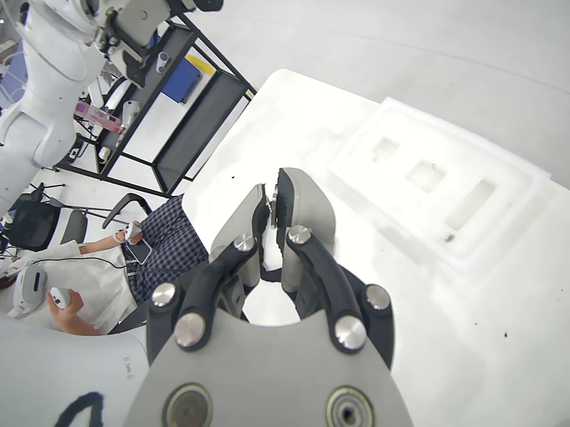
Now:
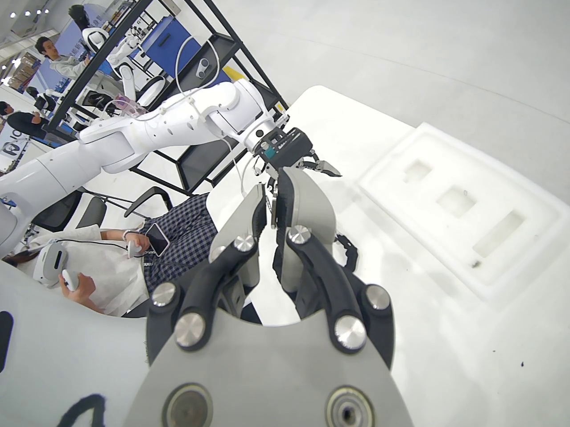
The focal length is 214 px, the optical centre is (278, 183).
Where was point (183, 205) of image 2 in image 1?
[161, 208]
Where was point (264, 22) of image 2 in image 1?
[228, 7]
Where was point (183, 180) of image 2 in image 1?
[161, 182]
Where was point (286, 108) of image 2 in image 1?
[254, 94]
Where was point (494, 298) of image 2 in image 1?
[471, 270]
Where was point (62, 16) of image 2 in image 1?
[17, 25]
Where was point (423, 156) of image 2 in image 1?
[390, 132]
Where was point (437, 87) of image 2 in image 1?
[408, 59]
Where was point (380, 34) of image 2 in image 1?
[347, 9]
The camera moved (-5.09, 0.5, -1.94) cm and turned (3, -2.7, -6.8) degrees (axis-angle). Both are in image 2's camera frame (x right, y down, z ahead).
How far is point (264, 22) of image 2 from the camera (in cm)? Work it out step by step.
In image 1: (228, 7)
Lens distortion: too large to triangulate
Estimated depth ≈ 271.2 cm
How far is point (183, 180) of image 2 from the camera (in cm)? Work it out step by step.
In image 1: (161, 182)
Lens distortion: small
Without the rotation = (161, 182) rotated by (-3, 2.7, 6.8) degrees = (174, 180)
Disparity in x = 174 - 183 = -9 px, too small to triangulate
Estimated depth ≈ 135.5 cm
